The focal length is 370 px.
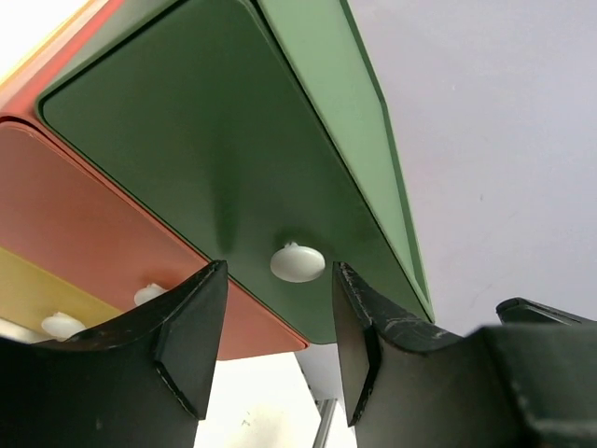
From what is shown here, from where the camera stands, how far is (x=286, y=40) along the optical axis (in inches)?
3.40

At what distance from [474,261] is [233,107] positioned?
17.60 inches

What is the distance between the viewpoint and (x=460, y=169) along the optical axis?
0.433 m

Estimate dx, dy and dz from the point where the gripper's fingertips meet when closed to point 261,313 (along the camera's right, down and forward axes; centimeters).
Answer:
(-1.0, 2.7, 4.0)

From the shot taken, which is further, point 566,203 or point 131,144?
point 566,203

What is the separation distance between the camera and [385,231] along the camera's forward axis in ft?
0.450

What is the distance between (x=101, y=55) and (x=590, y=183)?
0.488 meters

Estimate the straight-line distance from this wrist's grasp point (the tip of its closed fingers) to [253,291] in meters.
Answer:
0.030

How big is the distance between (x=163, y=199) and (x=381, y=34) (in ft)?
1.255

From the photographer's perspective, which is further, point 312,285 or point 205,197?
point 312,285

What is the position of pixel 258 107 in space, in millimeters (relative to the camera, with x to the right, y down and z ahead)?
(-9, -32, 98)

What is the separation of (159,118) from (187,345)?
6.2cm

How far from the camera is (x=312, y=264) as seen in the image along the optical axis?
14.3 cm

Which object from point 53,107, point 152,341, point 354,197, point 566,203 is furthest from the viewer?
point 566,203

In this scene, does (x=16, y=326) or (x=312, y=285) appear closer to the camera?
(x=312, y=285)

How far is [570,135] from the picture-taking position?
39.1 centimetres

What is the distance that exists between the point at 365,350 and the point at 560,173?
0.443 metres

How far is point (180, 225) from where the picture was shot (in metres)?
0.137

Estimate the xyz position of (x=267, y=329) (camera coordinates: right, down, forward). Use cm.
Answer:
(-1.3, 5.6, 20.3)

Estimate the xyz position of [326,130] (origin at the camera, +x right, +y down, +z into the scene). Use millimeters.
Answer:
(10, -28, 104)

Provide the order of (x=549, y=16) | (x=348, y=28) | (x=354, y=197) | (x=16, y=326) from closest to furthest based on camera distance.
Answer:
1. (x=354, y=197)
2. (x=16, y=326)
3. (x=348, y=28)
4. (x=549, y=16)

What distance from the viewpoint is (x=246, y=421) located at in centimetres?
38.2

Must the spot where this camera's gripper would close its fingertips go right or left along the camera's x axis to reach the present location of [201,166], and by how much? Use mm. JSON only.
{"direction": "left", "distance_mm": 23}

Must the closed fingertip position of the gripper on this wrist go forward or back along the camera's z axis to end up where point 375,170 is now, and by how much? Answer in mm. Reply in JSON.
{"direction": "forward", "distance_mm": 24}

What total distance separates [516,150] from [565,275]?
165 millimetres

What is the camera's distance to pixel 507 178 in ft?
1.383

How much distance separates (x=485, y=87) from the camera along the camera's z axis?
1.312 feet
